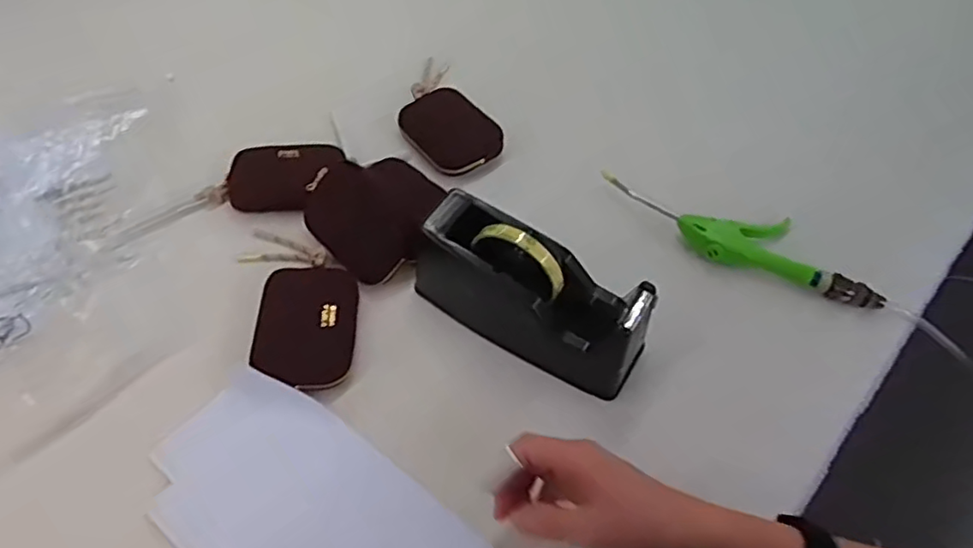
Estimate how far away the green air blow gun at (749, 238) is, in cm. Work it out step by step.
Edge pixels: (603, 171), (885, 304)
Actual size ≈ 30.1 cm
Apparent size = √((885 - 603)² + (304 - 171)²) = 312 px
Focal length ≈ 630 px
Depth = focal length · actual size / apparent size = 630 · 30.1 / 312 = 60.8 cm
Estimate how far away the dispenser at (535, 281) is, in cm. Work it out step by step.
Edge pixels: (422, 229), (645, 340)
Actual size ≈ 21.0 cm
Apparent size = √((645 - 422)² + (340 - 229)²) = 249 px
Depth = focal length · actual size / apparent size = 630 · 21.0 / 249 = 53.1 cm
